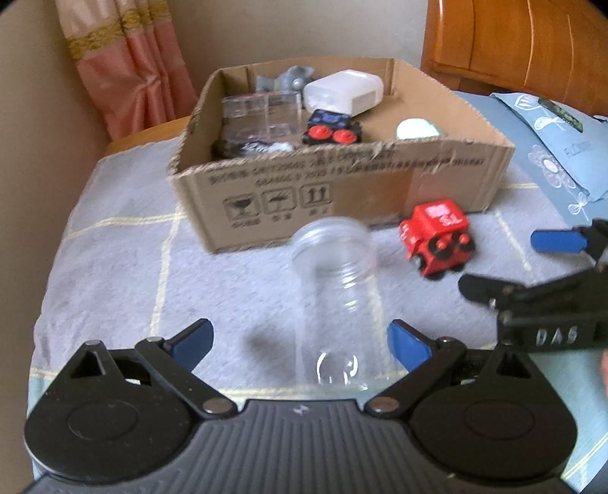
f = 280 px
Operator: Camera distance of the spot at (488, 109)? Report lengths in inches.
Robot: 22.6 inches
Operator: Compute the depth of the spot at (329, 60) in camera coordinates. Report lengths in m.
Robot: 0.309 metres
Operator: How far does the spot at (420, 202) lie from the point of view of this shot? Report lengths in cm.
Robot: 19.9 centimetres
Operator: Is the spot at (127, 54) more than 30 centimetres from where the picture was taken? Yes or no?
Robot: yes
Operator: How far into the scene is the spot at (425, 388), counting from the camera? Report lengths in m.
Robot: 0.065 metres
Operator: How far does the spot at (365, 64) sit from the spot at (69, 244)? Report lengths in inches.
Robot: 16.7 inches
